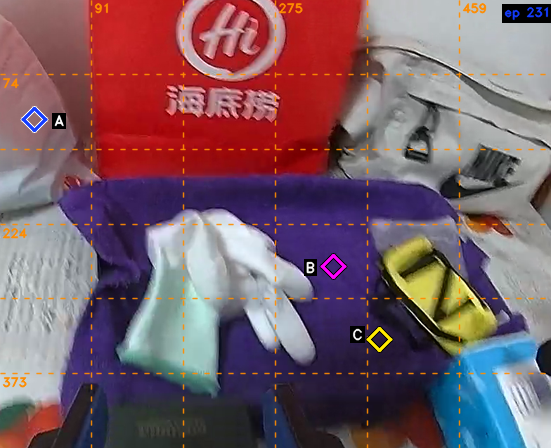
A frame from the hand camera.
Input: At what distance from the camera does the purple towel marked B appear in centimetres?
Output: Approximately 36.7 centimeters
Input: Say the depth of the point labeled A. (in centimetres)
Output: Approximately 30.0 centimeters
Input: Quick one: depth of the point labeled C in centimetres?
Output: Approximately 31.8 centimeters
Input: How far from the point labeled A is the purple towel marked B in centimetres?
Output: Approximately 27.5 centimeters
